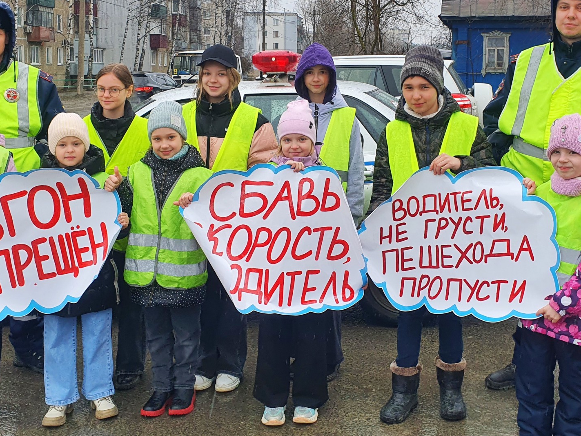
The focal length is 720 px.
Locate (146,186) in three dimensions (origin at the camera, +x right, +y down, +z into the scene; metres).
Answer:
(-0.75, -0.16, 3.72)

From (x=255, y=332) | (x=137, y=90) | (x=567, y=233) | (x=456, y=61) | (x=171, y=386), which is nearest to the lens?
(x=567, y=233)

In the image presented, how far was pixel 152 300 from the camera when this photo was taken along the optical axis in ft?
12.2

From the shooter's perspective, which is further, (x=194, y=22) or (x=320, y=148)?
(x=194, y=22)

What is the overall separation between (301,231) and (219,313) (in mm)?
806

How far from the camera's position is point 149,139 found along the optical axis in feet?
13.1

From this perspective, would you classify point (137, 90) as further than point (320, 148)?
Yes

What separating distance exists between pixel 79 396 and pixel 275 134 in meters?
1.90

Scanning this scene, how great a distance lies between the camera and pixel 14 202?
3.64m

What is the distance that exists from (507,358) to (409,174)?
165cm

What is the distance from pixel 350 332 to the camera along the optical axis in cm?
510

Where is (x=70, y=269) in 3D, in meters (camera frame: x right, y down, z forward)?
(-1.14, 0.26, 3.69)

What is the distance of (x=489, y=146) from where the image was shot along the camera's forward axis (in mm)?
3666

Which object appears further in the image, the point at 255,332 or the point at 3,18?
the point at 255,332

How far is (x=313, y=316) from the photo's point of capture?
3692mm

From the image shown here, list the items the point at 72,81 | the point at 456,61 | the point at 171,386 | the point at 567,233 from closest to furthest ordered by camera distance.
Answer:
the point at 567,233 → the point at 171,386 → the point at 456,61 → the point at 72,81

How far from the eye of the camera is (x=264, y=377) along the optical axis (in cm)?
372

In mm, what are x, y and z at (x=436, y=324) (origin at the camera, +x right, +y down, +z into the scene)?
(1057, 773, 5257)

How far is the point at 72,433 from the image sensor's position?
143 inches

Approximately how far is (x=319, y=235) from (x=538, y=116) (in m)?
1.27

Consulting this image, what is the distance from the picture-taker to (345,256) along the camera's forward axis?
145 inches

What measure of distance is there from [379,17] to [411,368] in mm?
22299

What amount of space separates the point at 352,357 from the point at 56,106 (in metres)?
2.39
